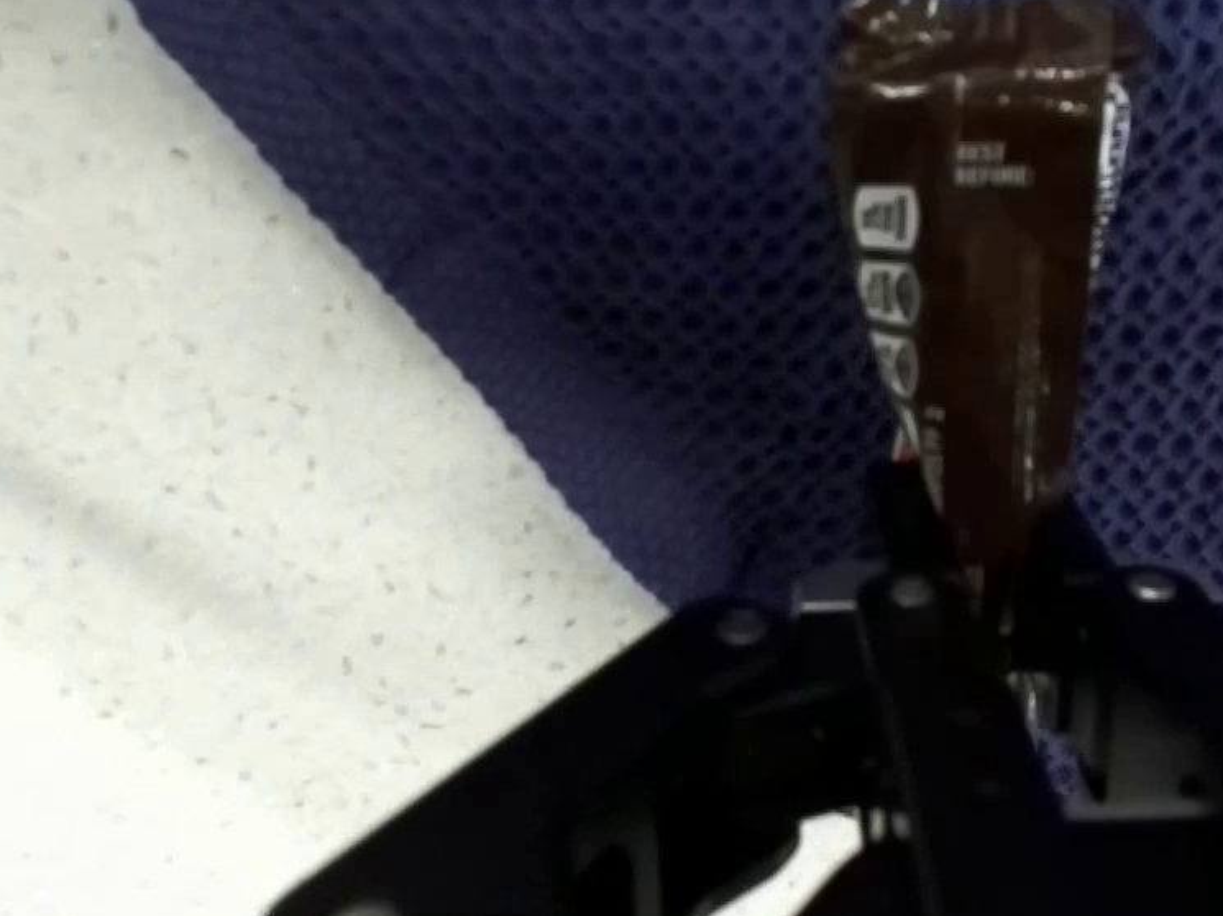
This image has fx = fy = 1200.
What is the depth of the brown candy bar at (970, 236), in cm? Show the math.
Real size ≈ 6.1 cm
Edge pixels: (950, 534), (986, 0)
Apparent size = √((986 − 950)² + (534 − 0)²) = 535 px
Depth = focal length × real size / apparent size = 1200 × 6.1 / 535 = 13.7 cm
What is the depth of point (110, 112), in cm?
18.3
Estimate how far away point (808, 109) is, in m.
0.166
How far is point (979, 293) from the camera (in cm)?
13.2
